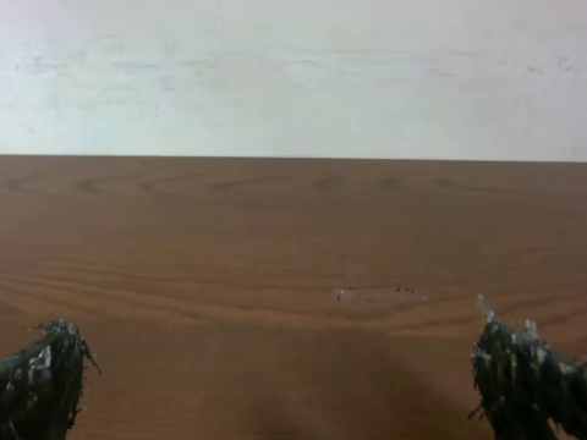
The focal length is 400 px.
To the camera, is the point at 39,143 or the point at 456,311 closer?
the point at 456,311

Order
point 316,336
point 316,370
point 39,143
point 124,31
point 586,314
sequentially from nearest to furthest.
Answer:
point 316,370, point 316,336, point 586,314, point 124,31, point 39,143

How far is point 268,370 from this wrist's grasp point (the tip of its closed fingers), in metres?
0.207

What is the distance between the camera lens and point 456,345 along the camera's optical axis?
31.1cm

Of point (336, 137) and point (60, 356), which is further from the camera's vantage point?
point (336, 137)

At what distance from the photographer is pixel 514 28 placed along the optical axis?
0.518 metres

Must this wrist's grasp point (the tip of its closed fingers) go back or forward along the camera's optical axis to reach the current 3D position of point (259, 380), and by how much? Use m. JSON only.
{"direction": "forward", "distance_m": 0.185}

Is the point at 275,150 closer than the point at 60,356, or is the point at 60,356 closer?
the point at 60,356

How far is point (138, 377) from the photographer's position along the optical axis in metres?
0.280

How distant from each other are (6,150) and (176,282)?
487mm

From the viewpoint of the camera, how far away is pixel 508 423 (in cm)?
8.6

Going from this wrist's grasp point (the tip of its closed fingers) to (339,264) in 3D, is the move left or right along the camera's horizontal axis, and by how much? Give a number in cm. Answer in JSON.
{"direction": "right", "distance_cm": 5.1}

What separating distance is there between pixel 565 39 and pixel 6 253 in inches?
28.13

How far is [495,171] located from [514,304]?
0.283 meters

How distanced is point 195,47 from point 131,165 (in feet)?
0.654

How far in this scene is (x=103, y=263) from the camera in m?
0.390

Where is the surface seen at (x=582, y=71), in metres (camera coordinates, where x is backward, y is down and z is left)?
(-0.540, -0.196, -0.379)

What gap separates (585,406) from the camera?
6.6 cm

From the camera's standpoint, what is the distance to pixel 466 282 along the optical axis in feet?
1.222

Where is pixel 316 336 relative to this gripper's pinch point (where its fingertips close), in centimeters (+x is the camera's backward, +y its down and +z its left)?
(-22.1, 5.8, -2.4)

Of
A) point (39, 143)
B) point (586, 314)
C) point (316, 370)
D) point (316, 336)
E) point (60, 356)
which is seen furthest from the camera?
point (39, 143)

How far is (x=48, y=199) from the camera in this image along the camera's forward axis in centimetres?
50.1

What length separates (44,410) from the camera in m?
0.080

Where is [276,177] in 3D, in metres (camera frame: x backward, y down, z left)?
(-0.560, -0.060, 0.024)

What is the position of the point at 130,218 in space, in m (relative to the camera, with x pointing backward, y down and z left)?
(-0.464, -0.002, 0.196)

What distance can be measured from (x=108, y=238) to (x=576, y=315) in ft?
1.482

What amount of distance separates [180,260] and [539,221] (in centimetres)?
40.2
